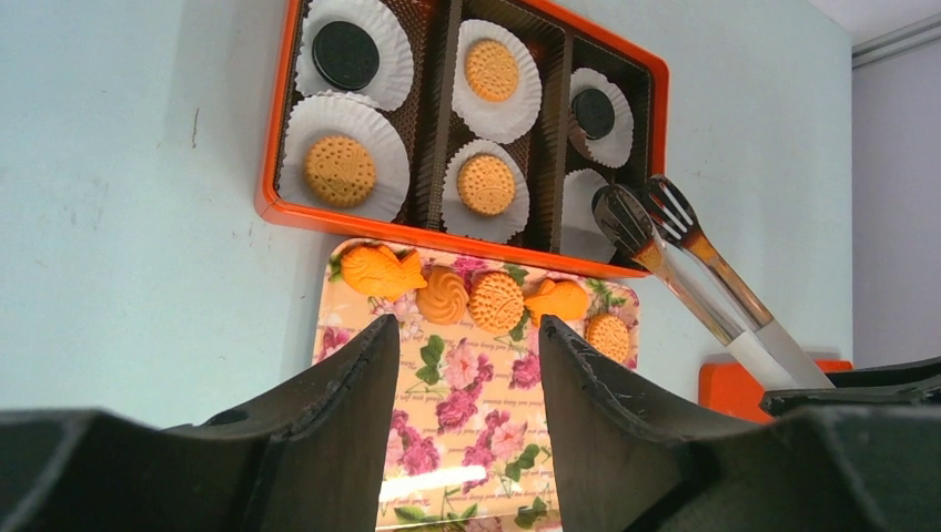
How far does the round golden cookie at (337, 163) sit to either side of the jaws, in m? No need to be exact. Maybe 0.09 m to the left.
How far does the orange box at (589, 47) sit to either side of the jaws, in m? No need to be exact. Maybe 0.10 m to the right.
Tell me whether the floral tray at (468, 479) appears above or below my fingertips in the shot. In the shot, the floral tray at (468, 479) is below the fingertips.
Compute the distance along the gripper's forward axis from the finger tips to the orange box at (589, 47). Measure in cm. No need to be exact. 32 cm in the pointing direction.
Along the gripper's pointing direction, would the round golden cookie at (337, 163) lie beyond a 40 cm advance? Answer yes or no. no
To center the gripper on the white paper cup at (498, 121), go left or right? Right, judging by the image.
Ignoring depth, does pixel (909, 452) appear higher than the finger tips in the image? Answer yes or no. No.
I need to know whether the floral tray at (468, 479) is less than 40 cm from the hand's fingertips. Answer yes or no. yes
